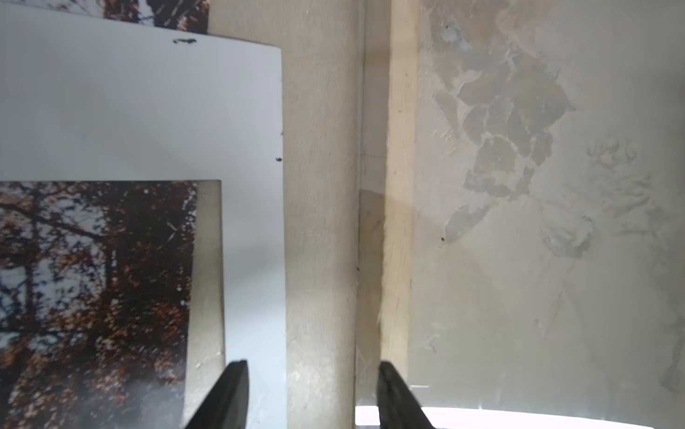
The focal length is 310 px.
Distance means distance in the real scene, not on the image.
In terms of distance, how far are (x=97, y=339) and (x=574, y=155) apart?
0.839ft

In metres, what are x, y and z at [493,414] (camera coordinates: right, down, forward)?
(0.084, 0.105, 0.190)

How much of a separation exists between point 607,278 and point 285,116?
0.23 m

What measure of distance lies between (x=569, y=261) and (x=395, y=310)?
12.7cm

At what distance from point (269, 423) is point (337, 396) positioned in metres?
0.03

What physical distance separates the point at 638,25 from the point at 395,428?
28.0 centimetres

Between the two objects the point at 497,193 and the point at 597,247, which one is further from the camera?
the point at 597,247

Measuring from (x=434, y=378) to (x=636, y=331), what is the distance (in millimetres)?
177

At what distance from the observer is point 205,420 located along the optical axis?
69mm

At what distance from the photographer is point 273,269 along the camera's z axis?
126 millimetres

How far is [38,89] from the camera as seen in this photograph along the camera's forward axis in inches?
3.41

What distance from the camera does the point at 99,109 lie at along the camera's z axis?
3.71 inches

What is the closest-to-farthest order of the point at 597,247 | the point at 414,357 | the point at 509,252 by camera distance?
the point at 414,357 → the point at 509,252 → the point at 597,247

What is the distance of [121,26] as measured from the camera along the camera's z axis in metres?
0.10

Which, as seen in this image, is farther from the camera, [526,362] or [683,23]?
[683,23]

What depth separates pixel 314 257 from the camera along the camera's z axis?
13.4 centimetres

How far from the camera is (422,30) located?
0.489 ft

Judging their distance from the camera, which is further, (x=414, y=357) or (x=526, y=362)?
(x=526, y=362)

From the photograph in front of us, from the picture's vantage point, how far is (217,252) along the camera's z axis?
0.382 feet

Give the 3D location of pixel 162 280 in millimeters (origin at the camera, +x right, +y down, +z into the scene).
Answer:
(-65, 22, 107)

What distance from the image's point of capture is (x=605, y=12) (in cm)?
20.5

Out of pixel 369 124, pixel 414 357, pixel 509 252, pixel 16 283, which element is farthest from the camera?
pixel 509 252

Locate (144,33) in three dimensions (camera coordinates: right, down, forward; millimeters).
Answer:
(-68, -58, 98)
